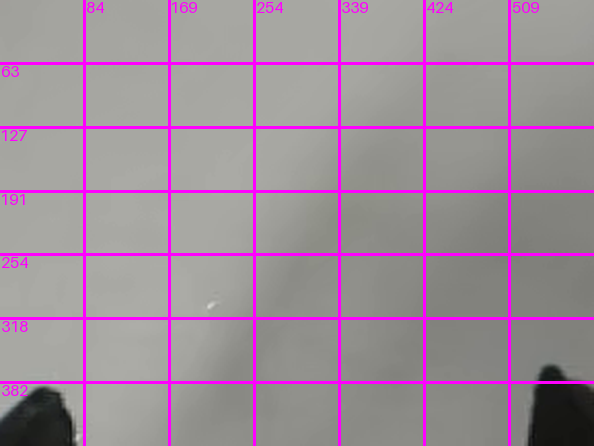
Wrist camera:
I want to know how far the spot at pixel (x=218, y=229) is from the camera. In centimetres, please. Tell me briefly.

Around 22.2 cm.

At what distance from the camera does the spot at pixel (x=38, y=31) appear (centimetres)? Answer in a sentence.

Its depth is about 23.2 cm.

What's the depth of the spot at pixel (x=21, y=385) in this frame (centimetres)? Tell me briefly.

Depth: 21.1 cm.

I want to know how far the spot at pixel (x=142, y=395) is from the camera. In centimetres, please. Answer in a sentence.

It's about 21.2 cm away.

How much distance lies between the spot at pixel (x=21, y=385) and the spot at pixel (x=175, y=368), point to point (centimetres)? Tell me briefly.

About 3.2 cm, straight-line.

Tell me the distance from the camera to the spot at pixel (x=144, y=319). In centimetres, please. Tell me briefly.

About 21.6 cm.

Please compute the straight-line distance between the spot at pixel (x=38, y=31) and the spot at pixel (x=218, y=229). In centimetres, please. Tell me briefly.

Just about 6.2 cm.

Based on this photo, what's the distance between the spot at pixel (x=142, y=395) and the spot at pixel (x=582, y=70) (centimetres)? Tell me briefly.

Around 12.4 cm.

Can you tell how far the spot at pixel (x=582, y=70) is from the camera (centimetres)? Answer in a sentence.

It's 23.5 cm away.

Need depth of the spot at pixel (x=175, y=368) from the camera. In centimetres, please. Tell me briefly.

Looks like 21.4 cm.

